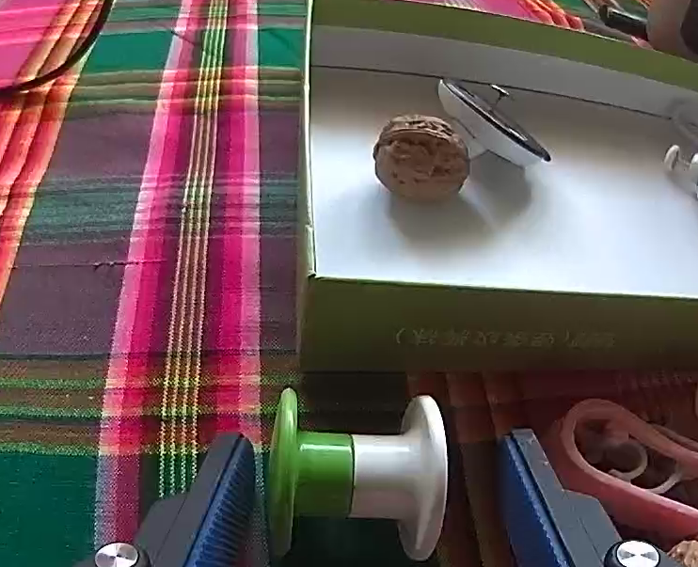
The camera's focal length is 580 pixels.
- how far apart the spot at (648, 196) and the spot at (491, 37)
Answer in metres. A rough figure will do.
- About 0.09 metres
- Does the spot at (648, 196) lie beyond 0.09 metres of the camera?
- Yes
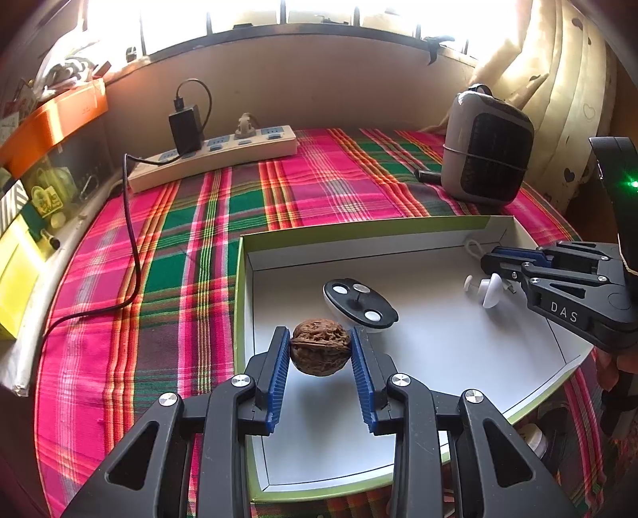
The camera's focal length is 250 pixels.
- how far apart the spot at (394, 197) and the spot at (292, 479)
Answer in metres. A rough figure will do.
- About 0.26 metres
- Does the spot at (344, 370) lie beyond 0.06 metres of the camera?
- Yes
